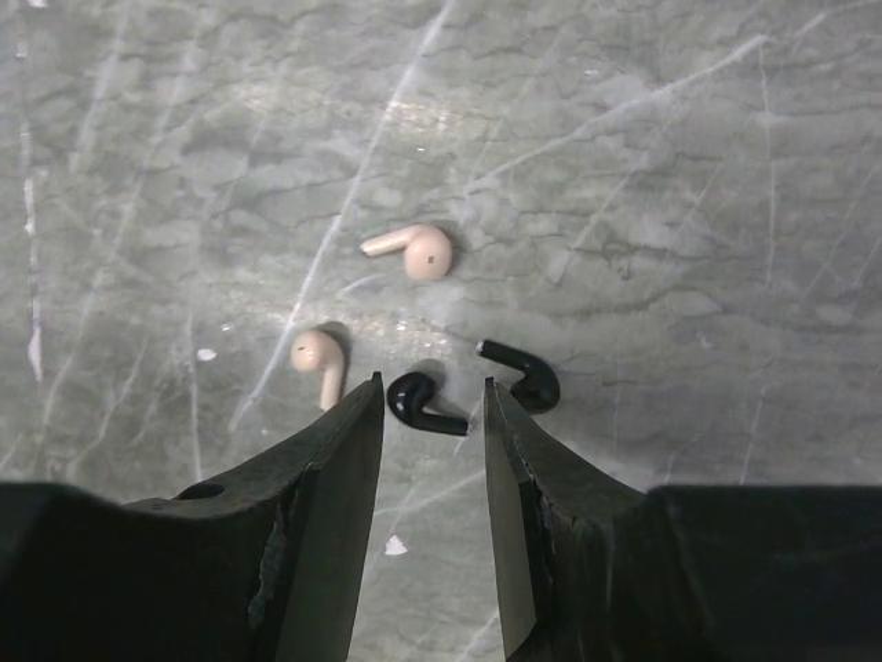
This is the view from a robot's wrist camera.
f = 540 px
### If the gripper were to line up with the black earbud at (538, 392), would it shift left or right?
Right

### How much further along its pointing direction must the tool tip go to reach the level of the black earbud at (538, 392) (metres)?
0.015 m

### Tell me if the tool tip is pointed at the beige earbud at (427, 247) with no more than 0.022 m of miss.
Yes

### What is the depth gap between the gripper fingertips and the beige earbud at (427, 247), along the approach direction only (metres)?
0.049 m

